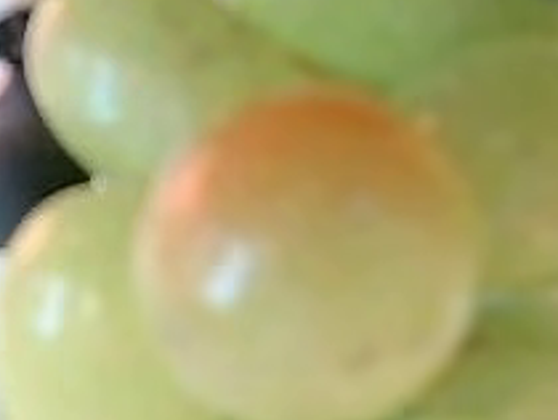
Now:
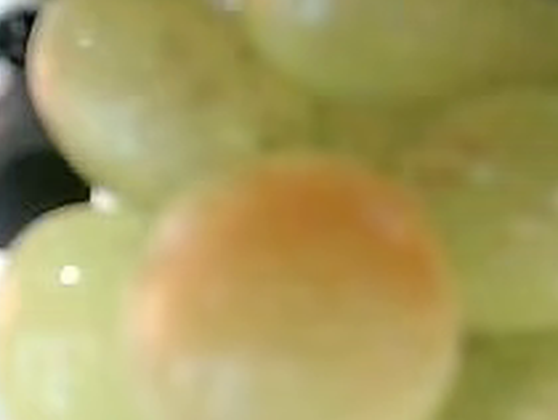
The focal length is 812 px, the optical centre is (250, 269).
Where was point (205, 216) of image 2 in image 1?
moved
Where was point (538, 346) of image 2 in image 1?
moved
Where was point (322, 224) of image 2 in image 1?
moved
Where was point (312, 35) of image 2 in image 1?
moved
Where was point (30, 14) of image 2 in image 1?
on the gripper
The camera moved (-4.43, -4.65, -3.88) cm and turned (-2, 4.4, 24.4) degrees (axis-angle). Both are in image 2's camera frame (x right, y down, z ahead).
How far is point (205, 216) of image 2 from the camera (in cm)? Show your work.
Match in image 1: it moved, so can't triangulate
Depth by eye ≈ 6.8 cm
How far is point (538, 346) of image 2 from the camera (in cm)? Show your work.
Match in image 1: it moved, so can't triangulate
Depth by eye ≈ 7.9 cm
